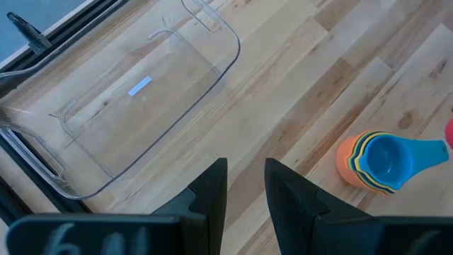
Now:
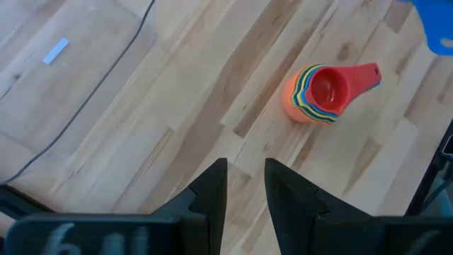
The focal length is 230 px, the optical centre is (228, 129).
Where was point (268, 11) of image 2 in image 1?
[331, 72]
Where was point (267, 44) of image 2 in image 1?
[327, 103]
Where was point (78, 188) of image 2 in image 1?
[131, 210]
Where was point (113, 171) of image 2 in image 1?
[164, 200]
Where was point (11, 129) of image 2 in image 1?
[91, 146]
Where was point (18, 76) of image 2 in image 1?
[106, 103]
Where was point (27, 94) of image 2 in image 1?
[109, 119]
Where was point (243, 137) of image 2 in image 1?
hidden
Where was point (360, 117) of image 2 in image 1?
[420, 190]
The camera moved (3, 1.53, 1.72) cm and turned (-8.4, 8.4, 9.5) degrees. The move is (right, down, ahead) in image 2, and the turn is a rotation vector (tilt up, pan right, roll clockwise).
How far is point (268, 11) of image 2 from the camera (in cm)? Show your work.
Same point in image 1: (331, 72)
Lens distortion: small
Without the rotation = (331, 72) rotated by (8.4, -8.4, -9.5) degrees = (284, 25)
Disparity in x = 284 - 268 = 16 px
Pixels from centre = 284 - 228 = 56 px
Depth = (focal length * move right - pixels from centre * move ahead) / disparity = (230 * 3 - 56 * 1.72) / 16 = (690 - 96.32) / 16 = 593.68 / 16 = 37.1 cm
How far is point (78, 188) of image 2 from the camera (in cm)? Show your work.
Same point in image 1: (131, 210)
Lens distortion: small
Without the rotation = (131, 210) rotated by (8.4, -8.4, -9.5) degrees = (107, 196)
Disparity in x = 107 - 78 = 29 px
Pixels from centre = 107 - 228 = -121 px
Depth = (focal length * move right - pixels from centre * move ahead) / disparity = (230 * 3 - (-121) * 1.72) / 29 = (690 - (-208.12)) / 29 = 898.12 / 29 = 31.0 cm
